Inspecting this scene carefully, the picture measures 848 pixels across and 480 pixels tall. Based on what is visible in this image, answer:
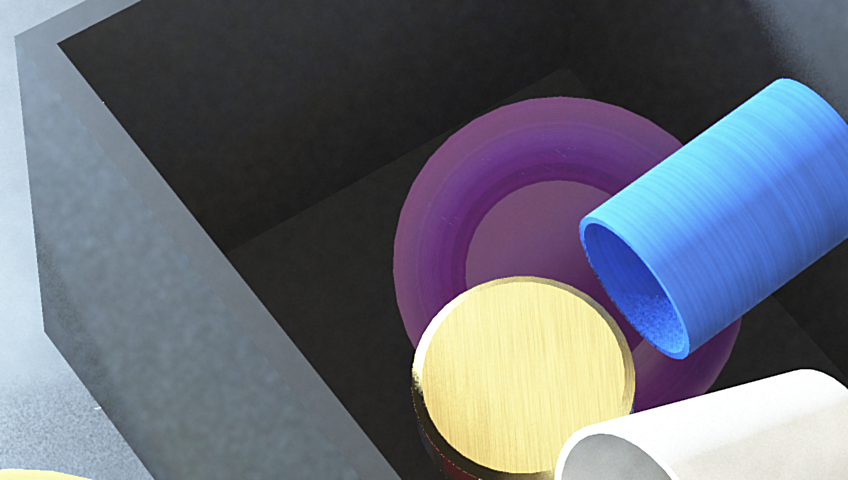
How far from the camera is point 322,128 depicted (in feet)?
4.359

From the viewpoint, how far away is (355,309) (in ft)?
4.417

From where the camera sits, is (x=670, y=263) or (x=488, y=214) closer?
(x=670, y=263)

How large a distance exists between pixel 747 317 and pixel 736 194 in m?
0.203

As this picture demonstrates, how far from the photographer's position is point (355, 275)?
1.357 metres

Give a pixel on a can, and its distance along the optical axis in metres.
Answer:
(517, 378), 1.117 metres

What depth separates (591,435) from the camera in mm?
1072

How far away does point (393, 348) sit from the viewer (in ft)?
4.383

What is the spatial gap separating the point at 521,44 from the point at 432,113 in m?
0.053

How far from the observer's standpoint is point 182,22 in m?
1.194

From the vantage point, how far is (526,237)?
126.1 centimetres

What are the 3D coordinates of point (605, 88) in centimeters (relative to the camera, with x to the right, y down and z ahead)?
(8.7, -7.2, 140.6)

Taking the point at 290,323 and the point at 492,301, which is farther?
the point at 290,323

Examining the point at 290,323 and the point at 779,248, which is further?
the point at 290,323

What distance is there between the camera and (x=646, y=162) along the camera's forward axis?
4.165 feet

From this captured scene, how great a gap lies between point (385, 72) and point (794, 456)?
13.42 inches

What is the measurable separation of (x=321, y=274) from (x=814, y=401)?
335mm

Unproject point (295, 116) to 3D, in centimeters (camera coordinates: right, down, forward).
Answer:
(-5.7, -5.5, 130.6)
